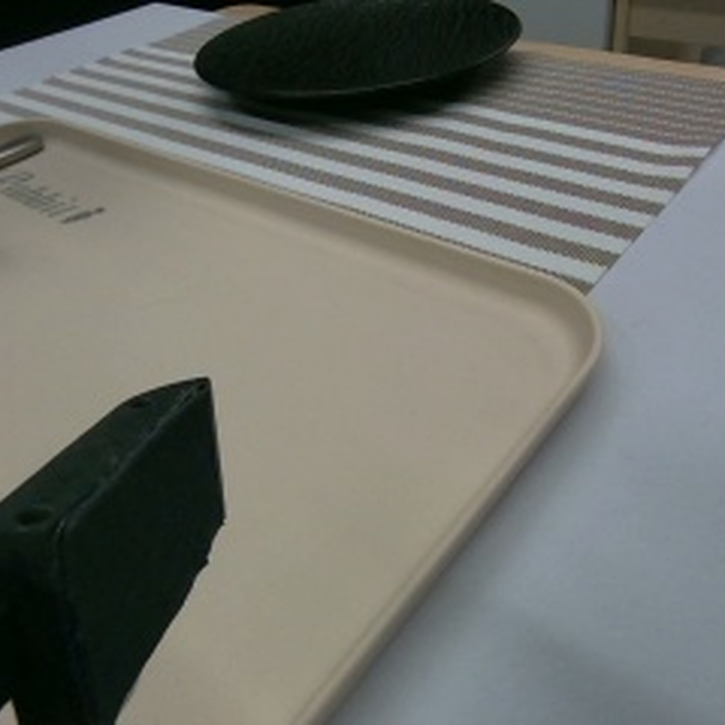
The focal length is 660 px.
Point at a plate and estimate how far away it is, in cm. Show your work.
Pixel: (336, 49)
Edges: (197, 58), (513, 39)
Size in pixels = √((513 - 197)² + (58 - 39)²) = 317 px
Physical size ≈ 20.0 cm
Distance from the camera = focal length × physical size / size in pixels = 660 × 20.0 / 317 = 41.6 cm
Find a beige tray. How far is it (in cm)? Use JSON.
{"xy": [394, 354], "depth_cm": 21.8}
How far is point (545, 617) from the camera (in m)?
0.150
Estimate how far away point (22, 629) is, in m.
0.061
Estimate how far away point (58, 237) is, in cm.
29.5
